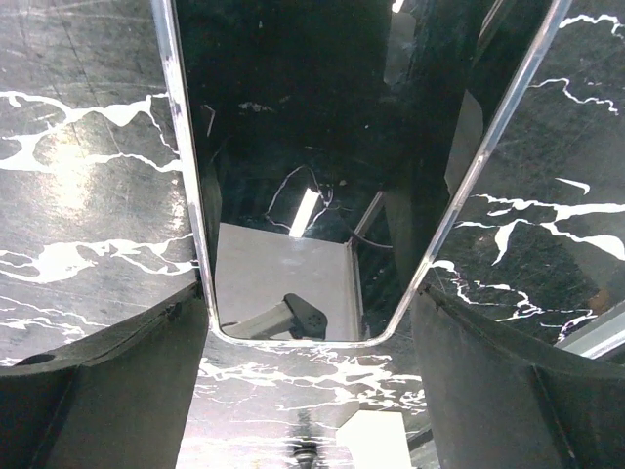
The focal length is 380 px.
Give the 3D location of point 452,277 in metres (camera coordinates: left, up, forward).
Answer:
(-0.055, -0.015, 0.152)

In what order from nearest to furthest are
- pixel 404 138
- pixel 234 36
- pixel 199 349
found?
pixel 234 36 < pixel 404 138 < pixel 199 349

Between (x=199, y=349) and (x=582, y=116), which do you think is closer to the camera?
(x=582, y=116)

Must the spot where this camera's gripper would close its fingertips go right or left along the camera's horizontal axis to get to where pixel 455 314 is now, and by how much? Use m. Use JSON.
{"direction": "right", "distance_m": 0.041}

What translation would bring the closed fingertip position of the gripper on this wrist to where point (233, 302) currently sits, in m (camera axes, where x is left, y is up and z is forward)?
(0.030, -0.006, 0.002)

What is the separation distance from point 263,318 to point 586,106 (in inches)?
5.13

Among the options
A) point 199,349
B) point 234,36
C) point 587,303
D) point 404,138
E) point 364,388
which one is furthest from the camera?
point 364,388

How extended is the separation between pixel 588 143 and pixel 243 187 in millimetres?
99

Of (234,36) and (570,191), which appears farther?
(570,191)

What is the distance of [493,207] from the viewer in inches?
4.90

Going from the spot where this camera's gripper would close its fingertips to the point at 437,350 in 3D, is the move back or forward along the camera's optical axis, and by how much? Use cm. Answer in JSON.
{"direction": "back", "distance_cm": 3.5}

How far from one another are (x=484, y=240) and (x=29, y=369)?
13.3 cm

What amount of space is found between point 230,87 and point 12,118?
0.186 ft

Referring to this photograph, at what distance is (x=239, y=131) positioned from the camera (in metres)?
0.099

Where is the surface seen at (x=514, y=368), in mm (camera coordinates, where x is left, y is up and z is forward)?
(-38, -24, 71)

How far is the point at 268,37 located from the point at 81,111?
51 millimetres

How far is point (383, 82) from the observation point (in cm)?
9.1

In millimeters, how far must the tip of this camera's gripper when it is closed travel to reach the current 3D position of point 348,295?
16

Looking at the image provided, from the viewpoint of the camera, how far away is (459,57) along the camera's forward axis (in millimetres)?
87

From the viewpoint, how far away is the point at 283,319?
16.2 centimetres

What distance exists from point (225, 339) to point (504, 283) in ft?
0.401

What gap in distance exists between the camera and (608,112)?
101 mm

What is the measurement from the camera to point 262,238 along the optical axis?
0.128 m

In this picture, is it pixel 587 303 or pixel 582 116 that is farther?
pixel 587 303

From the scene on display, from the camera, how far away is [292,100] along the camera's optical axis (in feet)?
0.306

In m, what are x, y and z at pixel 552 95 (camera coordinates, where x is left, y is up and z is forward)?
(-0.061, 0.036, 0.096)

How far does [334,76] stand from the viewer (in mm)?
90
